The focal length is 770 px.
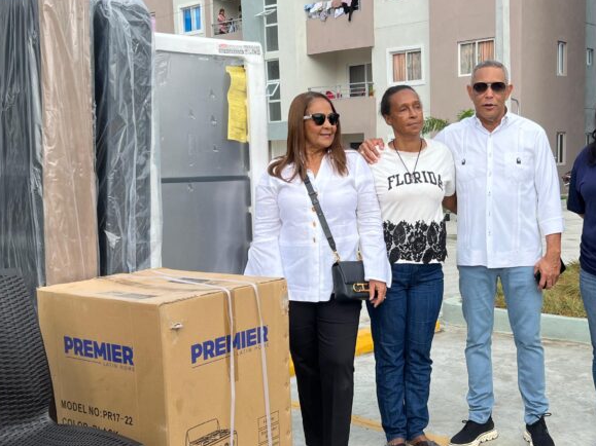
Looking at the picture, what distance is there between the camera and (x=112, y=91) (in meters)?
3.94

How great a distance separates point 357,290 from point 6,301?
1368 millimetres

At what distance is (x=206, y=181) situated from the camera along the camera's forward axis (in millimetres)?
5093

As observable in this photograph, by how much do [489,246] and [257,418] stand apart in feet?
5.09

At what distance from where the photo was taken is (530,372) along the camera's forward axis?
3693 millimetres

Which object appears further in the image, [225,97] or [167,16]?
[167,16]

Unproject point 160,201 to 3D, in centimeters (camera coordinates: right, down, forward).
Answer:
(-73, -11, 422)

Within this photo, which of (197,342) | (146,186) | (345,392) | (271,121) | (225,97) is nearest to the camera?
(197,342)

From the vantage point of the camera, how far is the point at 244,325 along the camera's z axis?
2594 mm

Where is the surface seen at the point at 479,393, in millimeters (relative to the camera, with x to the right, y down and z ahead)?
(934, 880, 3858)

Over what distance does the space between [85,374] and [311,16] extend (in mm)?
24386

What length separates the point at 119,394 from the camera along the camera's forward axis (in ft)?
8.17

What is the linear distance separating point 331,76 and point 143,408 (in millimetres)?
25386

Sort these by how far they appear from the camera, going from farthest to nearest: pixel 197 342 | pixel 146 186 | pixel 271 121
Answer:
pixel 271 121
pixel 146 186
pixel 197 342

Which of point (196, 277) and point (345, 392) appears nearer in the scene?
point (196, 277)

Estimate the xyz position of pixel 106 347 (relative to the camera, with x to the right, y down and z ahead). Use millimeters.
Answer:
(-610, 403, 2517)

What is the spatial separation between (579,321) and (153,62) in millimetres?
3748

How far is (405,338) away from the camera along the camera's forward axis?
366 centimetres

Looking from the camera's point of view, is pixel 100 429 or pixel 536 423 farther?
pixel 536 423

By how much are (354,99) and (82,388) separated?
2290 centimetres

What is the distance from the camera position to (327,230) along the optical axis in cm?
330

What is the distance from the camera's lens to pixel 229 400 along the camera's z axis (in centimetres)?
254

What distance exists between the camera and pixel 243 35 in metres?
28.2
